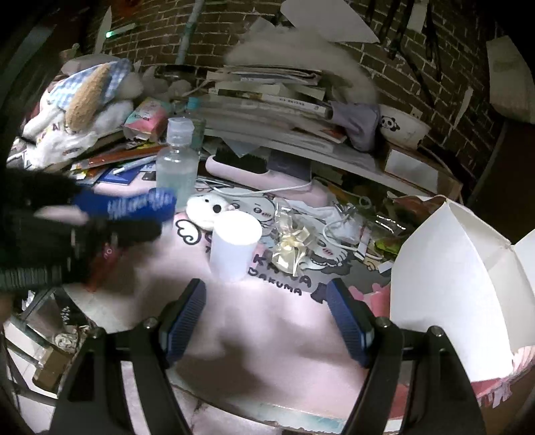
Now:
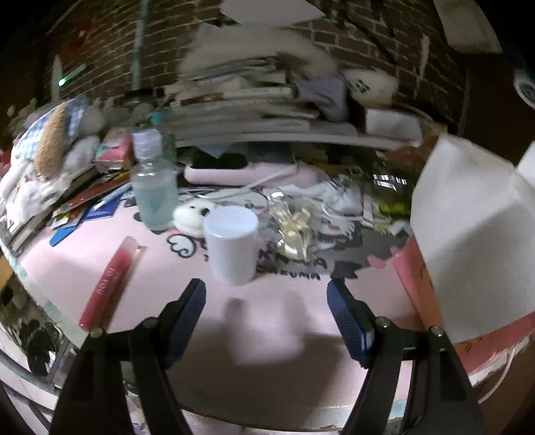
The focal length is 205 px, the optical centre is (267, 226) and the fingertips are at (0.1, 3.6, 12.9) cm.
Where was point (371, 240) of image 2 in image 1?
[358, 272]
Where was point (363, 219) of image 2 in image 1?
[357, 250]
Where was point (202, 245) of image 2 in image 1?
[207, 237]
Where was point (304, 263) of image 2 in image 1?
[292, 277]
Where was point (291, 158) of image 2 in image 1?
[308, 175]
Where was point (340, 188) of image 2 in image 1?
[345, 215]
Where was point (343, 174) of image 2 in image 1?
[352, 203]
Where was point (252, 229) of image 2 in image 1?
[255, 241]
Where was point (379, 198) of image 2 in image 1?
[378, 234]
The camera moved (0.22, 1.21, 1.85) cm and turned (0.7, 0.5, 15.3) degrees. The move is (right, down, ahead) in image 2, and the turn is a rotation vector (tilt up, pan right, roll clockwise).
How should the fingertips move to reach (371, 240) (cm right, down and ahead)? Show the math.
Match in image 1: (358, 272)
Lens distortion: small
With the camera's turn undone = (358, 272) rotated by (-0.7, -0.5, -15.3) degrees = (365, 249)
Shift in y = 249 − 240 = 9 px, too small to triangulate
Depth ≈ 21.7 cm
Right of the camera ≈ 12.2 cm
Down from the camera ≈ 1.6 cm
From the fingertips = (right, down, depth) − fingertips = (12.2, 1.6, 21.7) − (0.1, 3.6, 12.9) = (12.1, -2.0, 8.8) cm
Is that point where the fingertips would close? no
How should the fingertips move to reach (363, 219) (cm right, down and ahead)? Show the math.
Match in image 1: (357, 250)
Lens distortion: small
With the camera's turn undone = (357, 250) rotated by (-0.7, -0.5, -15.3) degrees = (358, 228)
Shift in y = 228 − 219 = 9 px, too small to triangulate
Depth ≈ 23.3 cm
Right of the camera ≈ 11.9 cm
Down from the camera ≈ -0.9 cm
From the fingertips = (right, down, depth) − fingertips = (11.9, -0.9, 23.3) − (0.1, 3.6, 12.9) = (11.8, -4.5, 10.4) cm
Is that point where the fingertips would close? no
